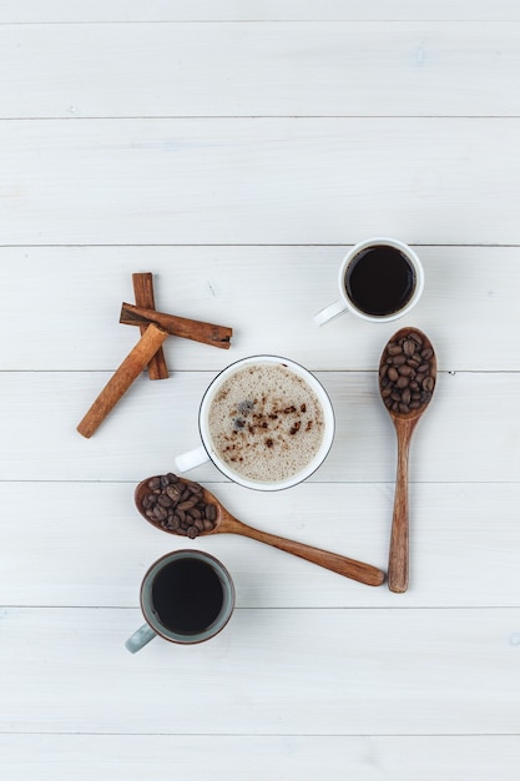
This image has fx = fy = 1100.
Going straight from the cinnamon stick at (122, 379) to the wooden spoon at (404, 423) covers 18.5 centimeters.
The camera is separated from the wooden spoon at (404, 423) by 71.5 centimeters.
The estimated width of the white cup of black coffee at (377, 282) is 5.3 centimeters.
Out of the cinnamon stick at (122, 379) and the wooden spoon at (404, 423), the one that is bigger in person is the wooden spoon.
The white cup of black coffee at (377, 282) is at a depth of 70.0 centimeters.
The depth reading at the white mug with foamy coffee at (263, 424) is 71.3 centimeters.
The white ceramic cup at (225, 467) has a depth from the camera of 69.1 centimeters.
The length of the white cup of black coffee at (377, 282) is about 7.7 centimeters.
